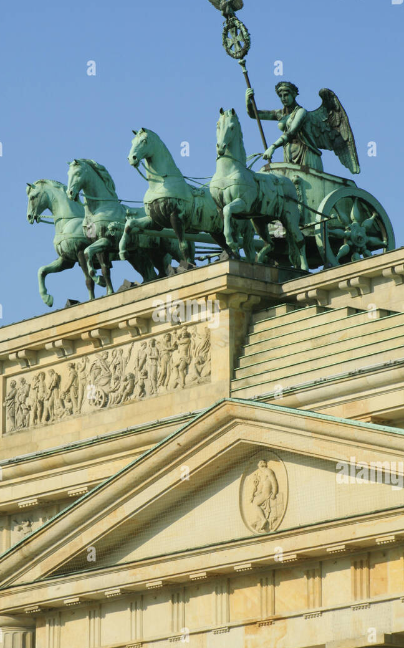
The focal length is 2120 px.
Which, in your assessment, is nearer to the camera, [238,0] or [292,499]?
[292,499]

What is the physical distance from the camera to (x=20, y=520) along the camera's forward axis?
50215 millimetres

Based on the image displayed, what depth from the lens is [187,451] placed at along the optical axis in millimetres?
36171

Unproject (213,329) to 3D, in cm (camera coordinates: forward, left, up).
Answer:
(4672, -25, -12)

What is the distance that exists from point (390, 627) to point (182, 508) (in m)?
5.03

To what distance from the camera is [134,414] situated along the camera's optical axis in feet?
157

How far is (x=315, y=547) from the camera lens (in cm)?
3386

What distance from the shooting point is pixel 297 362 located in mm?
44730

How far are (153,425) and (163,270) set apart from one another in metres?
6.57

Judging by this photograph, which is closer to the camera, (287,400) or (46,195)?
(287,400)

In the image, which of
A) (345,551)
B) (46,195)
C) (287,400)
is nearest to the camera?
(345,551)

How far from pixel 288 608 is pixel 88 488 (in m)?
13.8

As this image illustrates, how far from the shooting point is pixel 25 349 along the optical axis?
50997mm

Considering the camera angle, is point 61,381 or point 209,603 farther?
point 61,381

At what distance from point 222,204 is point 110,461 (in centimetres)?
660

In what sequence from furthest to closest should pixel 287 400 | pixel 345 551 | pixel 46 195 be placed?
1. pixel 46 195
2. pixel 287 400
3. pixel 345 551

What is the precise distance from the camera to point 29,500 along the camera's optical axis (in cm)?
4953

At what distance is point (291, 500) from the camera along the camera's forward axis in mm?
34897

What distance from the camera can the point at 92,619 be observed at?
3745cm

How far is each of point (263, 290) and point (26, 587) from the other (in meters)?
11.3

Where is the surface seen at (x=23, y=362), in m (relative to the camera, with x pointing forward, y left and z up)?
(51.43, 4.33, -0.94)

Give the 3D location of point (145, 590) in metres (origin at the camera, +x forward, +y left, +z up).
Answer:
(36.58, 0.97, -4.60)

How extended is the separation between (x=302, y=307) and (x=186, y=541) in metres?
11.5
